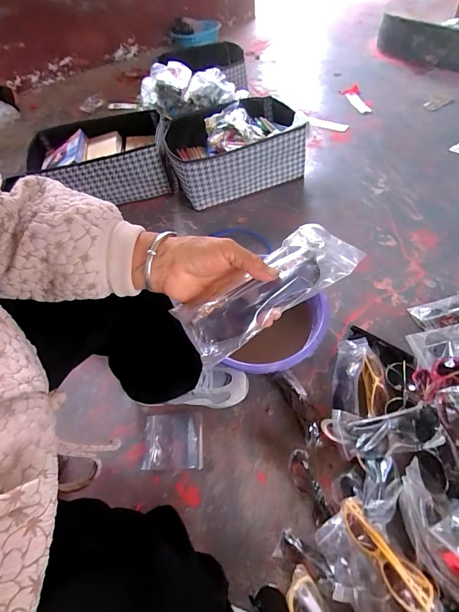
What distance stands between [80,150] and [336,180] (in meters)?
0.92

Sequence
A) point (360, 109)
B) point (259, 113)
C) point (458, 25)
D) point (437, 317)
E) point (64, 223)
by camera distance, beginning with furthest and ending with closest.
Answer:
point (458, 25) → point (360, 109) → point (259, 113) → point (437, 317) → point (64, 223)

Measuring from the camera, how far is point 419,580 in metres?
0.47

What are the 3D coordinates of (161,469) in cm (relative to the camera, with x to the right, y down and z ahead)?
(-12.8, 30.6, 64.1)

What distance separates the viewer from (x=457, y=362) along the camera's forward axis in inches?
26.16

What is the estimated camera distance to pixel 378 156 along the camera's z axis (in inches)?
47.56

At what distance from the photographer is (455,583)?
46.9cm

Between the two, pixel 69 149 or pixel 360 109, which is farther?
pixel 360 109

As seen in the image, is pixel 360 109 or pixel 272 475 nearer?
pixel 272 475

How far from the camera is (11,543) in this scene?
7.36 inches

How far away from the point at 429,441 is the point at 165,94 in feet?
4.43

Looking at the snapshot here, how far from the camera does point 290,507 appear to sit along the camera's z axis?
590 millimetres

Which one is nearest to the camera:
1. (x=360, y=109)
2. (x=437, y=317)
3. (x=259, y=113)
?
(x=437, y=317)

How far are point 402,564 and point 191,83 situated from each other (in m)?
1.49

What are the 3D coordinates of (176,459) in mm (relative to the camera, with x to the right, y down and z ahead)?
(-101, 293, 650)

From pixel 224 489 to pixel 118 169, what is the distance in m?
0.93

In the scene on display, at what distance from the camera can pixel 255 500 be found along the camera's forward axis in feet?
1.97

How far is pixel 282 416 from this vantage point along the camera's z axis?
67.3cm

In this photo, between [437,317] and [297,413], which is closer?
[297,413]

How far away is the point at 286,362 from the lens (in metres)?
0.62

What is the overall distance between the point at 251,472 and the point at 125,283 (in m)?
0.47

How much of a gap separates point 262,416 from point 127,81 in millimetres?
2029

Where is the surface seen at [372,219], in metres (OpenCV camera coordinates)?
(0.452, -0.276, 0.997)
